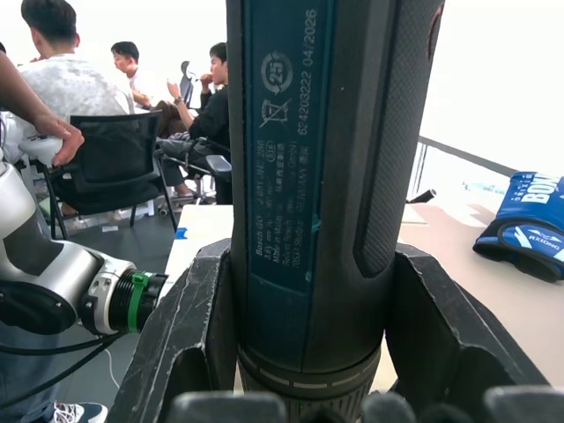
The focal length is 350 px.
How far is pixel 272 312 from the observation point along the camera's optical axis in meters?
0.071

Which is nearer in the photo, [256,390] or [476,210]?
[256,390]

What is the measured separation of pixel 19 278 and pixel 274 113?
31.4 cm

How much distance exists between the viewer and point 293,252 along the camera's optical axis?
0.211 feet

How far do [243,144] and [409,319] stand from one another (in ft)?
0.161

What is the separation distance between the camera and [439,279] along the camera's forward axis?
0.225 ft

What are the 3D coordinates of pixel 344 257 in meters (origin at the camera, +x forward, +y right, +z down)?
(0.064, 0.011, 0.009)

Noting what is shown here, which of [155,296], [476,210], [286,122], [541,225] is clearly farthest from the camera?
[476,210]

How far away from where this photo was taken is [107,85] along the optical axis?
1.409m

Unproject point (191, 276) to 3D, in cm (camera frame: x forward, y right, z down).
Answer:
(7.2, -1.9, 1.4)

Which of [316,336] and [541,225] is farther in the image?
[541,225]

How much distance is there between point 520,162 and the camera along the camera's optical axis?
0.963 m

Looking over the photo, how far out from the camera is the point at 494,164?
101.7 centimetres

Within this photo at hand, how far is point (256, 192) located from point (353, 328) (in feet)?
0.114

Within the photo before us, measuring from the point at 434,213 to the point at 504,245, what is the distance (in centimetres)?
20.1

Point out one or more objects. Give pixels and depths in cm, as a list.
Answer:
- electric screwdriver [326,175]: 5.8 cm

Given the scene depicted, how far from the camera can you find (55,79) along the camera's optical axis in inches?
51.05

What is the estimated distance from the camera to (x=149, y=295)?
30.5 cm
